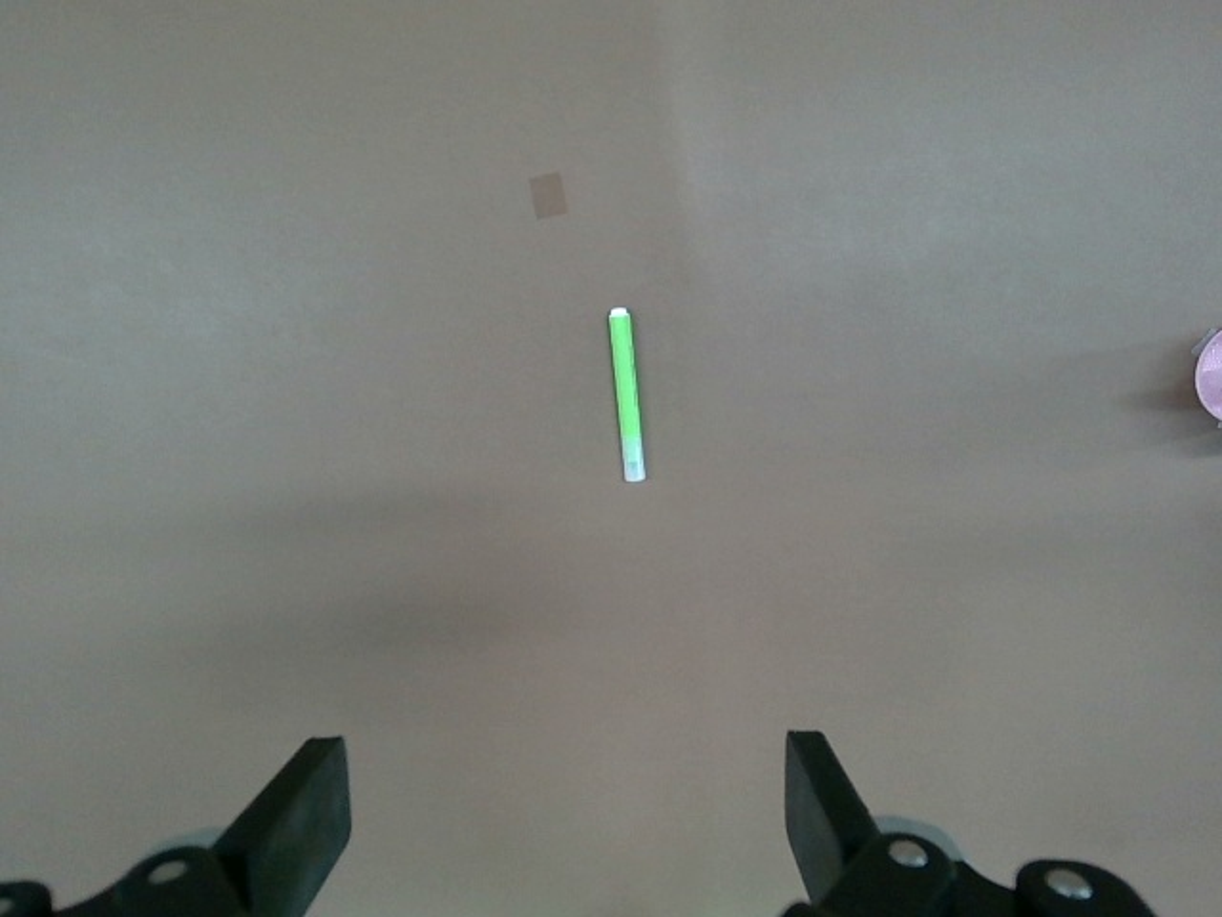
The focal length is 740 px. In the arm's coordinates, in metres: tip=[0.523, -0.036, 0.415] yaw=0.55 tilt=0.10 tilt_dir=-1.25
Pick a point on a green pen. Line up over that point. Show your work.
Green pen: at (621, 323)
Going straight down, the gripper lands at: (615, 449)
Error right in the image ≈ 0.006 m
Error up in the image ≈ 0.096 m
Image right, in the arm's axes = (cos(yaw), sin(yaw)) = (cos(0.55), sin(0.55)) = (0.853, 0.523)
Image up, in the arm's axes = (-sin(yaw), cos(yaw)) = (-0.523, 0.853)
Move = error right × image right + error up × image up = 0.006 × (0.853, 0.523) + 0.096 × (-0.523, 0.853) = (-0.045, 0.085) m
New position = tip + move = (0.523, -0.036) + (-0.045, 0.085) = (0.478, 0.049) m
Length of the move = √((-0.045)² + 0.085²) = 0.096 m
Lined up to begin with (within 0.02 m)? 0.096 ≥ 0.02, so no
